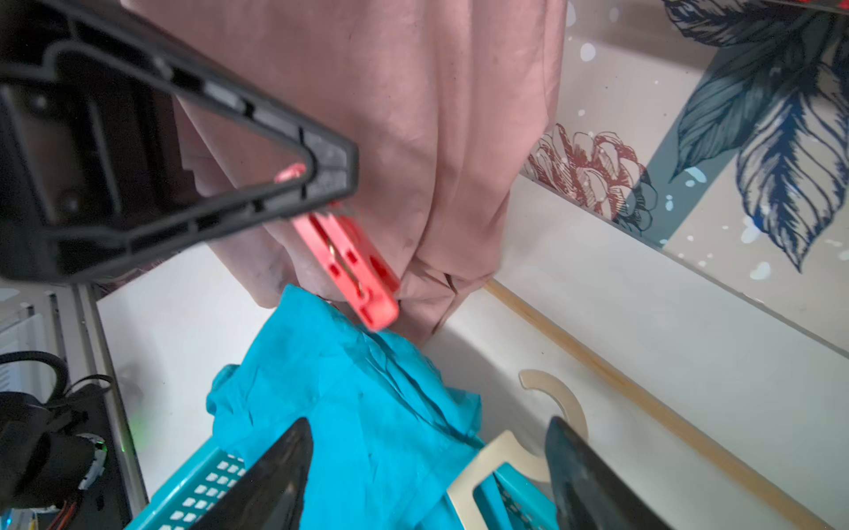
In gripper-forward terms, how far away is the red clothespin from the tips? Say it as you would aloud. two centimetres
so is the red clothespin left of the tool tip or what yes
In the wrist cam, what up/down offset separates the end effector's pointing axis from the red clothespin? Say it as you would aloud. five centimetres up
